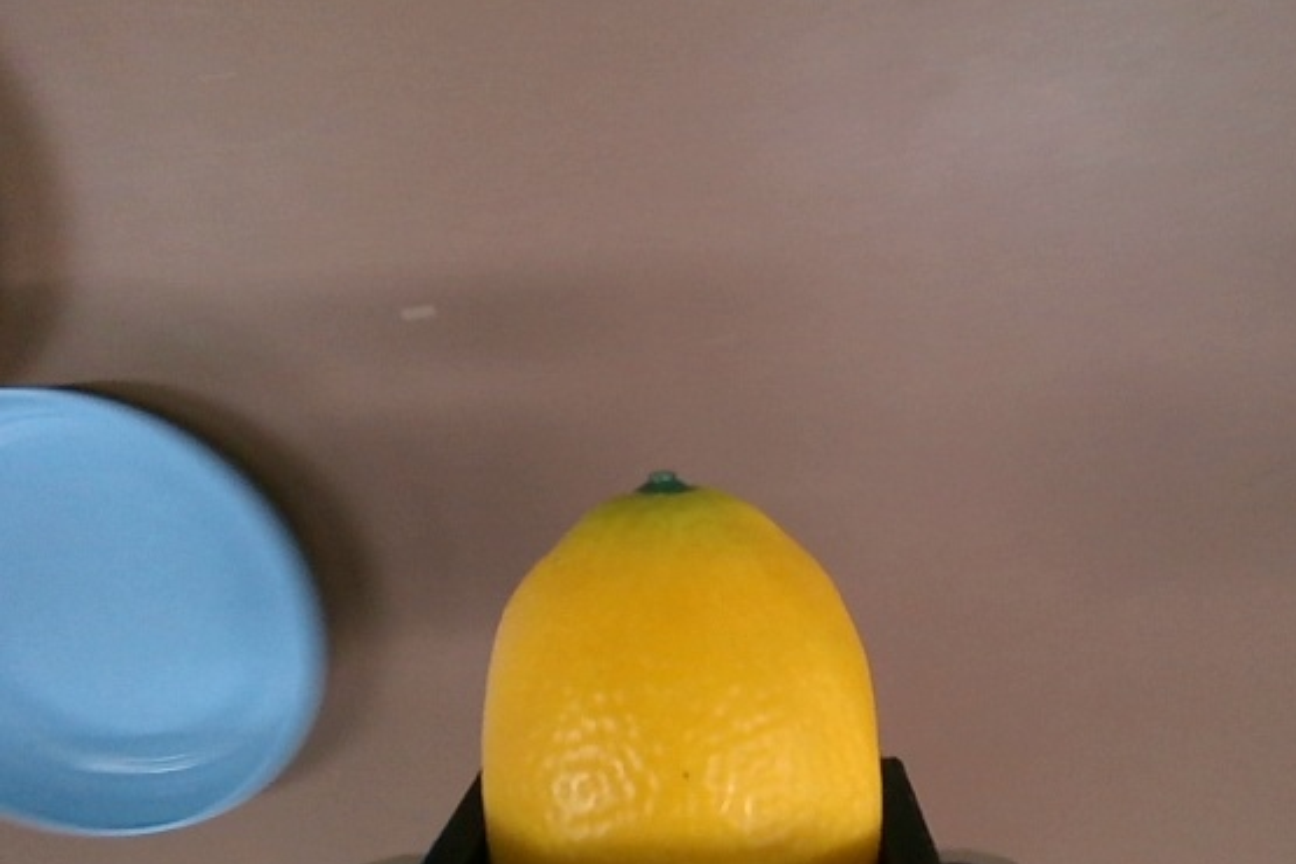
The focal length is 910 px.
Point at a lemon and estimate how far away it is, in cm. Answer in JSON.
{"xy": [683, 785], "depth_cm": 11.3}
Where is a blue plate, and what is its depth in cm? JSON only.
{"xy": [164, 657], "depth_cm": 38.3}
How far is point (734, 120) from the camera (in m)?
0.331
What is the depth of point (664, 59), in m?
0.325
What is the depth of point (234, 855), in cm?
42.5
